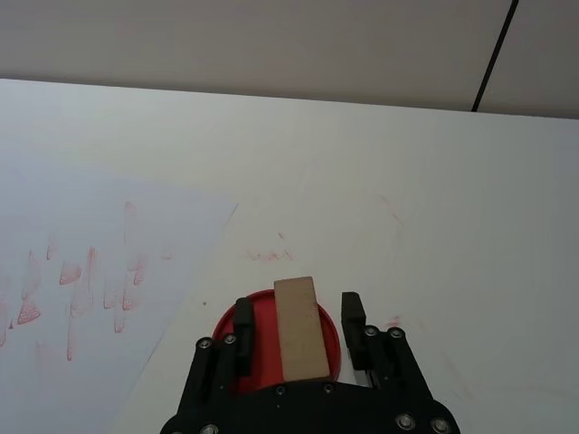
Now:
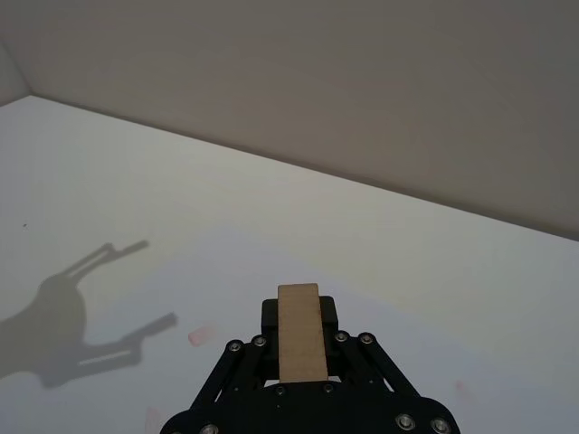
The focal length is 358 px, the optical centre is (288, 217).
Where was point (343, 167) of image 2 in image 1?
[87, 76]
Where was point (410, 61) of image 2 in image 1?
out of view
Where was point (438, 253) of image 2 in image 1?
[155, 124]
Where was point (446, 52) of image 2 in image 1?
out of view
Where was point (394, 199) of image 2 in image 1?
[131, 93]
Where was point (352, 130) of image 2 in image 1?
[75, 35]
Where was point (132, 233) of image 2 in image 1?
out of view
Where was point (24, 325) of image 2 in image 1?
out of view
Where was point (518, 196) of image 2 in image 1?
[218, 68]
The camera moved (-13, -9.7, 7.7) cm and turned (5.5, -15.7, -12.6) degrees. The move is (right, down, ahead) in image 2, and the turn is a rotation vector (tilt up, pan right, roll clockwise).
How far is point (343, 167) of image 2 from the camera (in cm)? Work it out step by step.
In image 1: (87, 76)
Lens distortion: small
Corrected for the turn = (87, 76) rotated by (-5.5, 15.7, 12.6) degrees = (232, 100)
Shift in x = 232 − 343 = -111 px
Pixels from centre = 232 − 288 = -56 px
Depth = (focal length × move right − pixels from centre × move ahead) / shift = (358 × (-13) − (-56) × 7.7) / (-111) = (-4654 − (-431.2)) / (-111) = -4222.8 / (-111) = 38.0 cm
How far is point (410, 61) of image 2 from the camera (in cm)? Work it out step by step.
In image 1: out of view, so can't triangulate
Estimated depth ≈ 27.0 cm
